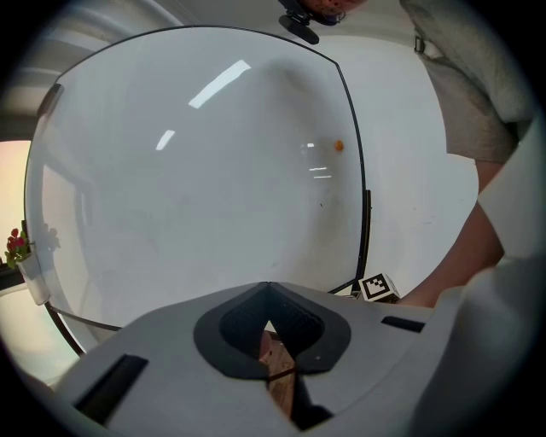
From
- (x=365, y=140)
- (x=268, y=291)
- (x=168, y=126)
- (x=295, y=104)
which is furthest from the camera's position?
(x=365, y=140)

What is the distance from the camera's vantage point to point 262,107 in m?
0.231

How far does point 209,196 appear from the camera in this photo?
0.214m

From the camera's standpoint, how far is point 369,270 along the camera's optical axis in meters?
0.630

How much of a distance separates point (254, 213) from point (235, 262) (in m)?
0.104

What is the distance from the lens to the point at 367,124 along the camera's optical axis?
0.529 metres

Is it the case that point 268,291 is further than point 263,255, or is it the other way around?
point 263,255

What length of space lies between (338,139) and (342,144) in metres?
0.021

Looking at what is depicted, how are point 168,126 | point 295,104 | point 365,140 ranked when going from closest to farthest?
1. point 168,126
2. point 295,104
3. point 365,140

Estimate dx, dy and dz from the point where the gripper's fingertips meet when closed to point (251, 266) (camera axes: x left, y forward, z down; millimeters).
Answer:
(53, 146, 44)

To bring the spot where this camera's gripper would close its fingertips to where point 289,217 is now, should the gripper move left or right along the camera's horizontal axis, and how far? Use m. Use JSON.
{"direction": "right", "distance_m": 0.028}

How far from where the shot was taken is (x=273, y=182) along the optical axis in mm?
257

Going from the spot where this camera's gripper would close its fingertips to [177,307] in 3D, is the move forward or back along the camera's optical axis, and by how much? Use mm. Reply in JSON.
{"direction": "back", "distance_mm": 55}

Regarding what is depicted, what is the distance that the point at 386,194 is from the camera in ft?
1.829

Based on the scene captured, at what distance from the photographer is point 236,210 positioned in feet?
0.772

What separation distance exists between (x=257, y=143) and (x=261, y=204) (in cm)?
12.4

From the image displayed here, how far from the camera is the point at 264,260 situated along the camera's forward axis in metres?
0.265

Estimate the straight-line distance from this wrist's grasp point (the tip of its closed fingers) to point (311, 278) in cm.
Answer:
25.7

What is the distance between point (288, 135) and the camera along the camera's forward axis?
0.260 meters

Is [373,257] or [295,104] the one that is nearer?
[295,104]

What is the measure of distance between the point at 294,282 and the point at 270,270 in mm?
81

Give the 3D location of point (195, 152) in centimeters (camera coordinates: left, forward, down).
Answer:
(13.9, 19.6, -12.2)

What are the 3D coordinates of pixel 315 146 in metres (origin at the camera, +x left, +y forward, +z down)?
(-0.105, 0.289, -0.184)

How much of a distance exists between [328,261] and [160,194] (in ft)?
1.385

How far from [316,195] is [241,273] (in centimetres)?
24.6

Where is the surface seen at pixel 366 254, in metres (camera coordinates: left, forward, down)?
(-0.339, 0.400, 0.128)
